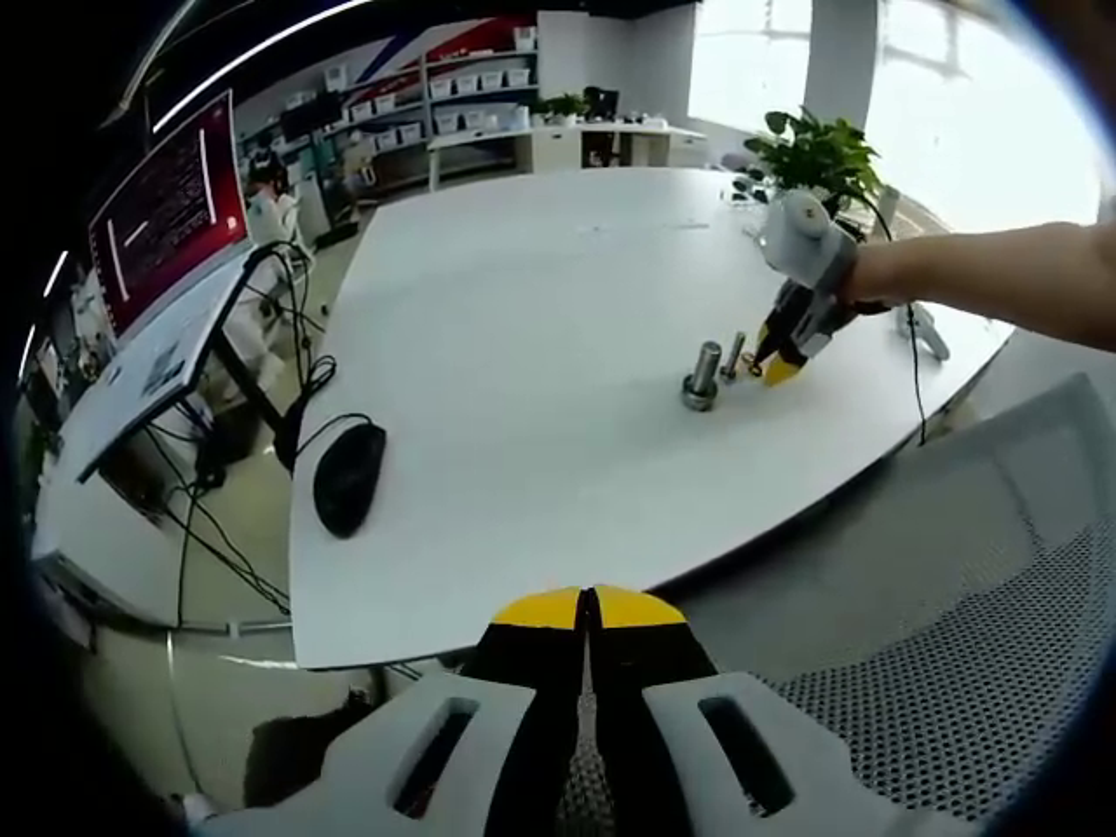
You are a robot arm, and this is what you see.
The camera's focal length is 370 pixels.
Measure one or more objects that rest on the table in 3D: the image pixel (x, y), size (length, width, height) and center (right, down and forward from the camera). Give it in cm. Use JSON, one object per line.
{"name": "black computer mouse", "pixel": [346, 478], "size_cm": [10.4, 6.0, 3.3], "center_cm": [-18.9, 5.4, 29.6]}
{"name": "large metal bolt", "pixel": [700, 389], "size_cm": [3.5, 2.5, 6.6], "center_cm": [13.5, -3.5, 32.6]}

